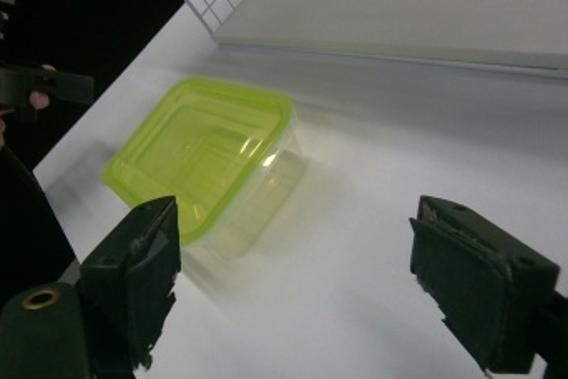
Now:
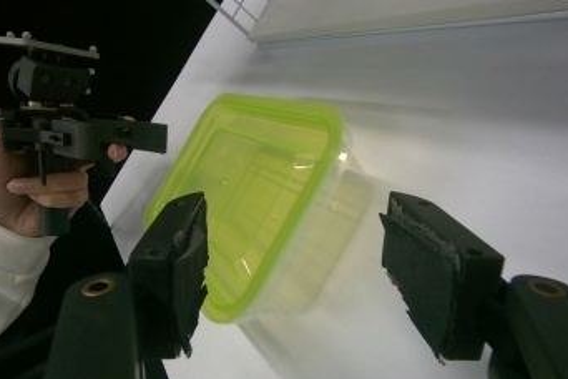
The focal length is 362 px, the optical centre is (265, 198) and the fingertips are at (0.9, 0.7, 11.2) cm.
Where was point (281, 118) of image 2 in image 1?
[242, 101]
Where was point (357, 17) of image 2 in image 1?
[308, 37]
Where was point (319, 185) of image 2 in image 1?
[262, 161]
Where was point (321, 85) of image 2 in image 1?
[272, 85]
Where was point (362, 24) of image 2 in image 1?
[312, 43]
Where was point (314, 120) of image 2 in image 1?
[271, 105]
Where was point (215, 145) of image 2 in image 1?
[175, 121]
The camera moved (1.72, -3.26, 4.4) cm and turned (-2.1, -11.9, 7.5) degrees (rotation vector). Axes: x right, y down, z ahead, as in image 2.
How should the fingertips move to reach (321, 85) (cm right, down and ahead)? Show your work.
Same point in image 1: (272, 85)
Lens distortion: small
Without the rotation = (272, 85) rotated by (2.1, 11.9, -7.5) degrees = (333, 63)
Shift in y = 63 − 85 = -22 px
Pixels from centre = 63 − 198 = -135 px
Depth = (focal length × move down − pixels from centre × move ahead) / shift = (362 × (-3.26) − (-135) × 4.4) / (-22) = (-1180.12 − (-594)) / (-22) = -586.12 / (-22) = 26.6 cm
Right of the camera = (x − centre x) × depth / focal length = (321 − 265) × 26.6 / 362 = 4.1 cm
Down from the camera = (y − centre y) × depth / focal length = (85 − 198) × 26.6 / 362 = -8.3 cm
Offset = (right, down, depth) − fingertips = (4.1, -8.3, 26.6) − (0.9, 0.7, 11.2) = (3.2, -9.0, 15.4) cm
Is that point where the fingertips would close? no
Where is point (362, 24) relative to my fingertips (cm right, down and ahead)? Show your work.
Same point in image 1: (312, 43)
Lens distortion: small, but there's too little parallax to triangulate reliably
Depth by eye ≈ 23.6 cm
Right of the camera ≈ 6.4 cm
Down from the camera ≈ -11.5 cm
Offset = (right, down, depth) − fingertips = (6.4, -11.5, 23.6) − (0.9, 0.7, 11.2) = (5.5, -12.2, 12.4) cm
Is that point where the fingertips would close? no
